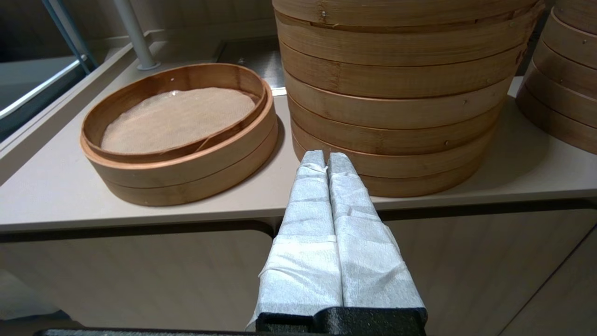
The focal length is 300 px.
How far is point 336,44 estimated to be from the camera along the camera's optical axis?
10.45 inches

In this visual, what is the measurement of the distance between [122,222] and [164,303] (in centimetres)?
21.8

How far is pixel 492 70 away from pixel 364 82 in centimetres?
11.4

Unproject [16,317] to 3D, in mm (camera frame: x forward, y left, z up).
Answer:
(804, 752, -388)

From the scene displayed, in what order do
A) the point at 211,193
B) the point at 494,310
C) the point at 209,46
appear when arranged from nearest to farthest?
the point at 211,193
the point at 494,310
the point at 209,46

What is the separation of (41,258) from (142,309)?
0.188 m

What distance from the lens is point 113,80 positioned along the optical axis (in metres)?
0.714

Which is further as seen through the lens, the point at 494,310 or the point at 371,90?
the point at 494,310

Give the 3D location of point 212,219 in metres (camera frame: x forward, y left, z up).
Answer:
(0.372, 0.105, -0.058)

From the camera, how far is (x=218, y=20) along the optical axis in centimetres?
87.1

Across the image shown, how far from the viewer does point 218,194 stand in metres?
0.388

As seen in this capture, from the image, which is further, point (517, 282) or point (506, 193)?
point (517, 282)

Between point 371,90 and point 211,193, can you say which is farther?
point 211,193

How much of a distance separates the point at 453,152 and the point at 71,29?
0.847 metres

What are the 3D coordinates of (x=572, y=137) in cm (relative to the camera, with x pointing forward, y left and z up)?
(37.9, -34.7, 4.3)

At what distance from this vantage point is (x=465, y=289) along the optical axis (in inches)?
19.03

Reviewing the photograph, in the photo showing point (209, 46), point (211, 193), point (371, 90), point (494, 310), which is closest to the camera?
point (371, 90)

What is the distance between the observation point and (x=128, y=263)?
17.20 inches

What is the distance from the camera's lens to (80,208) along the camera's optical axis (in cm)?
39.5

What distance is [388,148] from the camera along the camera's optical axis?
317mm

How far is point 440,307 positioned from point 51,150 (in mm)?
720

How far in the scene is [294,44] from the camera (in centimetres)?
29.6

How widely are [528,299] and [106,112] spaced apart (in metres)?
0.750
